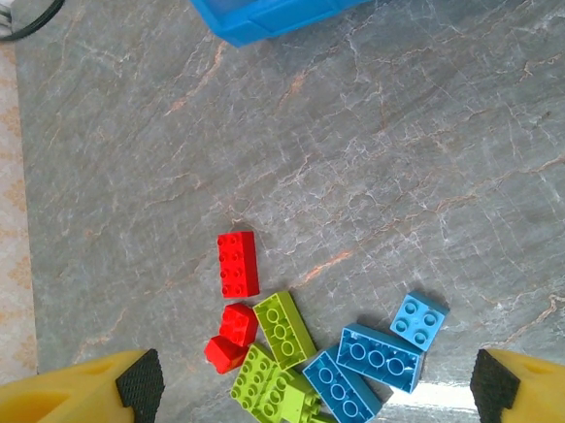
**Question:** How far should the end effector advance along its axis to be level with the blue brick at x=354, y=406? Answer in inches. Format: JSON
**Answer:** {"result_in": 5.8}

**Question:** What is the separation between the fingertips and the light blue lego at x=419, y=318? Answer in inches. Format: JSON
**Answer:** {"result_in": 8.1}

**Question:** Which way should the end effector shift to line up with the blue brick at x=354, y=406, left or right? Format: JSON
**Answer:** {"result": "right"}

